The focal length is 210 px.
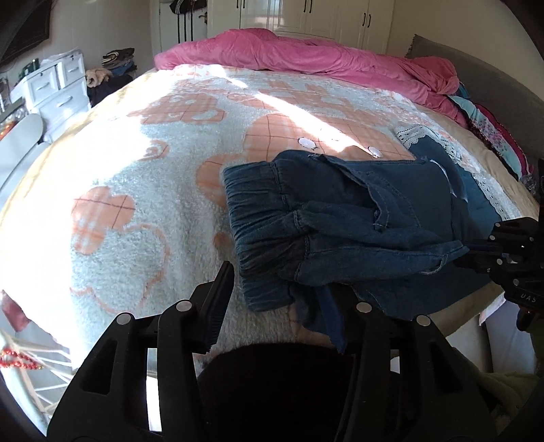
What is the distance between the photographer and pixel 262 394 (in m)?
0.091

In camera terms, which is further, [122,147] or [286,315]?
[122,147]

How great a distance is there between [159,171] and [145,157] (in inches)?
1.99

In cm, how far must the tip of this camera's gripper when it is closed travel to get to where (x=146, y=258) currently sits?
10.7

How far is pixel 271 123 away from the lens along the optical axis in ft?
1.039

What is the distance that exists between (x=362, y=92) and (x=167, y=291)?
764 millimetres

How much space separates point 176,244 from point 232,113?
269 millimetres

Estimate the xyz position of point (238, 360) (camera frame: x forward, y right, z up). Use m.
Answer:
(0.114, -0.023, -0.097)

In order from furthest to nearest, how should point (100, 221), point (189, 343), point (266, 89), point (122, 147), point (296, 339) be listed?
point (266, 89) > point (122, 147) > point (100, 221) > point (296, 339) > point (189, 343)

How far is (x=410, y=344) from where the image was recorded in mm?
53

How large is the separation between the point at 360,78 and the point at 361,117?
1.639ft

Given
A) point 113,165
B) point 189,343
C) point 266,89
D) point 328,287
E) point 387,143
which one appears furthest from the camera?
point 266,89

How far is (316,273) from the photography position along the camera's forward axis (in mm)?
110

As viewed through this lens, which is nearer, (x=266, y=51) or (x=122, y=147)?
(x=122, y=147)

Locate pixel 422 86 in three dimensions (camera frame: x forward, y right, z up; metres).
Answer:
(0.695, 0.756, 0.652)

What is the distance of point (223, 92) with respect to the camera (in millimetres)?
418

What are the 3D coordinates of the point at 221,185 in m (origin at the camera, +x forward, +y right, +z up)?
(0.208, -0.052, 0.031)

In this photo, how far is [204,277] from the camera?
0.483 ft

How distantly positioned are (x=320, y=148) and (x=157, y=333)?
0.280m

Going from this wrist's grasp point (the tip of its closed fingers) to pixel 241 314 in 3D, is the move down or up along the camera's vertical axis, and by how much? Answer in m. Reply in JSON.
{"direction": "down", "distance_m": 0.036}

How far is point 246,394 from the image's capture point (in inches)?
3.55

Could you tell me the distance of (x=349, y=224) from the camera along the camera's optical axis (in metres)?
0.125

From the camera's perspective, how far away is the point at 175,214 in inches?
6.96

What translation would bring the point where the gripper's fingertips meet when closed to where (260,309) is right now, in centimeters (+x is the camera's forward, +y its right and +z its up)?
(0.1, -0.7, -2.8)

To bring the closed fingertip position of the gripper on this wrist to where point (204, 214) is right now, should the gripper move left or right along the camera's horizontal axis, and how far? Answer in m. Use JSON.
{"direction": "left", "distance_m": 0.060}

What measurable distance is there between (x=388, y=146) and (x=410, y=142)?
59mm

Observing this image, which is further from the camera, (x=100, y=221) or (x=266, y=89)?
(x=266, y=89)
